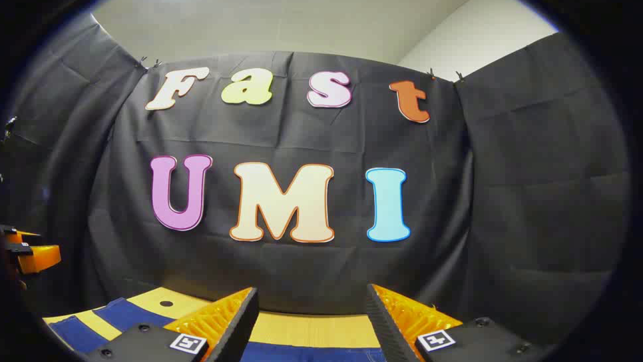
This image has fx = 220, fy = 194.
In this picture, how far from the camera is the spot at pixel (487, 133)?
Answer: 71.0 centimetres
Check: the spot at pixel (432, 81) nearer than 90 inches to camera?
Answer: yes
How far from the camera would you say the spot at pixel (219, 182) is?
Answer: 68.4 centimetres
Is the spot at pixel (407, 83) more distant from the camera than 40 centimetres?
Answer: yes
